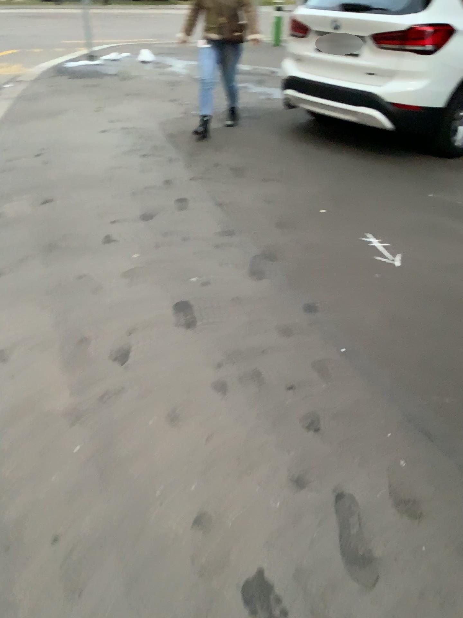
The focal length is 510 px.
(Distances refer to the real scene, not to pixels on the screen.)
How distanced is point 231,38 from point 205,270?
9.69 feet

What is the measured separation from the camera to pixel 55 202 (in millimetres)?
3479

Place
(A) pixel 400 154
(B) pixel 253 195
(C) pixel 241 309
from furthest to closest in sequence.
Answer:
(A) pixel 400 154
(B) pixel 253 195
(C) pixel 241 309

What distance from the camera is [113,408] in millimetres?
1881

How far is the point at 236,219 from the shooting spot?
10.8 feet

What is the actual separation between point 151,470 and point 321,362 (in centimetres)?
84

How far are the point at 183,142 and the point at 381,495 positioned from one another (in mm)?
3884

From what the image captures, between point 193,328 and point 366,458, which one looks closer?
point 366,458

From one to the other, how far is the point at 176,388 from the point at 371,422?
2.41ft

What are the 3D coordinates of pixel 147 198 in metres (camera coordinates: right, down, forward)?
(-0.58, -0.73, 3.57)

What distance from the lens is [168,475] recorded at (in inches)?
63.9

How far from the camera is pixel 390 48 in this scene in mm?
4070

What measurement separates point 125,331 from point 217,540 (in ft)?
3.58

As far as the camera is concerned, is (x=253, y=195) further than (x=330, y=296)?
Yes

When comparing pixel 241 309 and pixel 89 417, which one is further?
pixel 241 309

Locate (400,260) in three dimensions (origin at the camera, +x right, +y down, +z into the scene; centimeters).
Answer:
(96, -24, 288)

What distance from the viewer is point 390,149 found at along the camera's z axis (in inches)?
188

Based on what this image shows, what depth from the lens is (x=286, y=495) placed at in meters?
1.56

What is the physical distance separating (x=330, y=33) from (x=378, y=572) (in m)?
4.22

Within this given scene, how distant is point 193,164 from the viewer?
4.21 meters

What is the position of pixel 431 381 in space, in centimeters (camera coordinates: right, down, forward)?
(79, 31, 199)

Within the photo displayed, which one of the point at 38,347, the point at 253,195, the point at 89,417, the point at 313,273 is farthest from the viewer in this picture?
the point at 253,195

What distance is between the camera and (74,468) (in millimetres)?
1647
